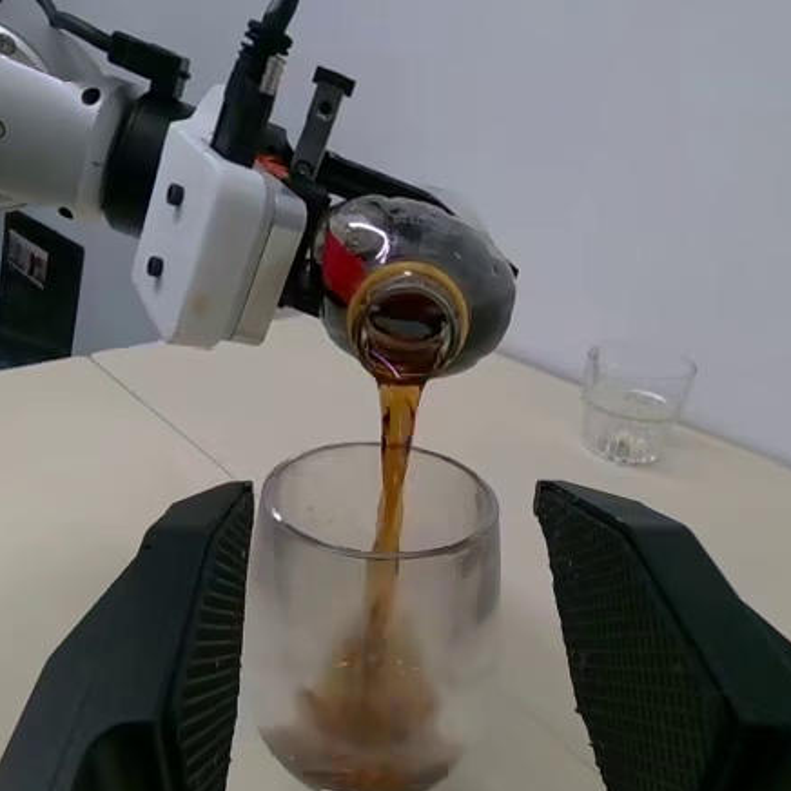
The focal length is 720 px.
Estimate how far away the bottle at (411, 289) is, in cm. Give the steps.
Real span ≈ 4.9 cm
Opposite edges: (325, 289), (514, 289)
Span in the image = 514 - 325 = 189 px
Depth = focal length × real span / span in the image = 720 × 4.9 / 189 = 18.7 cm
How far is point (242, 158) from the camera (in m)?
0.183
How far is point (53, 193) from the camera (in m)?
0.233
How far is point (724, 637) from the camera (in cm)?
6.4
